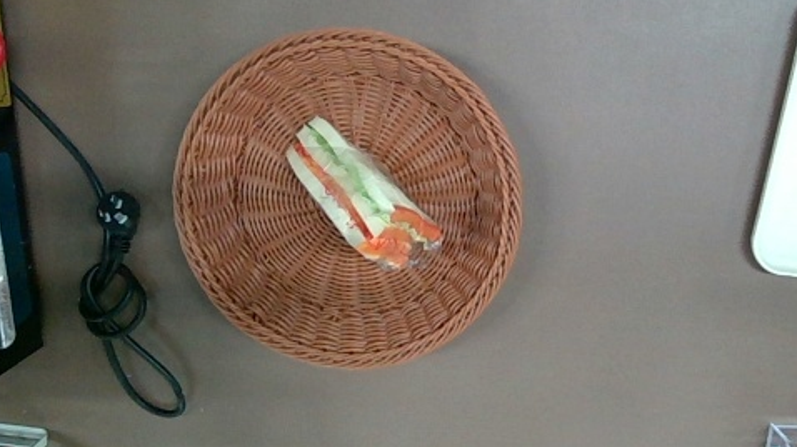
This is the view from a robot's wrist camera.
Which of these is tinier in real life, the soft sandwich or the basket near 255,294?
The soft sandwich.
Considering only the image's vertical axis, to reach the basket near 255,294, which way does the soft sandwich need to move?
Down.
